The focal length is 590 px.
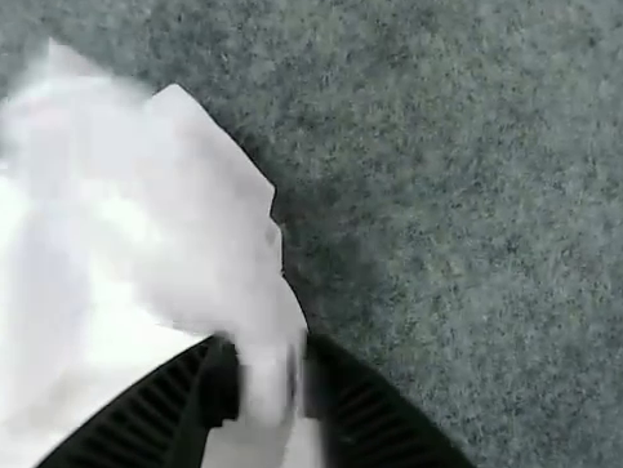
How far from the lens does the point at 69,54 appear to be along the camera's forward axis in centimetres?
17.4

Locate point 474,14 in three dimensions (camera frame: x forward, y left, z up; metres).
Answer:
(0.200, -0.052, 0.071)

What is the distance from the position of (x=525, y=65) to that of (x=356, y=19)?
5.8 centimetres

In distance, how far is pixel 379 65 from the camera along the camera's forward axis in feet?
0.633

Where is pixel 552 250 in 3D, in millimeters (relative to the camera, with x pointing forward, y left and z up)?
(205, -80, -6)

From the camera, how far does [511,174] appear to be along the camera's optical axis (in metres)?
0.202

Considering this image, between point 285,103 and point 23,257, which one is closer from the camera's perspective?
point 23,257

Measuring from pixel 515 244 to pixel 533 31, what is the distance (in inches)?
2.76

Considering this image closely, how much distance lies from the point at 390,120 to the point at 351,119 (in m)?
0.013

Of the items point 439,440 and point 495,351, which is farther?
point 495,351

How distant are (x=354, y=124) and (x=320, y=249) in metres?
0.041

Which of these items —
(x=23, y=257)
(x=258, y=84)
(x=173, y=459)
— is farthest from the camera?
(x=258, y=84)

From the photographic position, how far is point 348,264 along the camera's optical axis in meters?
0.191

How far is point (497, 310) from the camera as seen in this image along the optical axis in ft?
0.659

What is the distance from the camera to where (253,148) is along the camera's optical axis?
0.607 feet

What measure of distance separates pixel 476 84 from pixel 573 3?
0.044m

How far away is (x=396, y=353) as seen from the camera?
194 millimetres

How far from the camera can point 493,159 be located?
201 mm

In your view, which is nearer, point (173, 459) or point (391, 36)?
point (173, 459)

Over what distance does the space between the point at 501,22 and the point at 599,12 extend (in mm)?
35

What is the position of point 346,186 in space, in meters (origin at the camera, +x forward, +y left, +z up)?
(0.191, -0.011, 0.015)

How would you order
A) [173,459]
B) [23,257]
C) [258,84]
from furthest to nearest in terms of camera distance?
[258,84] → [23,257] → [173,459]

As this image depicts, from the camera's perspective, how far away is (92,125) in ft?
0.502
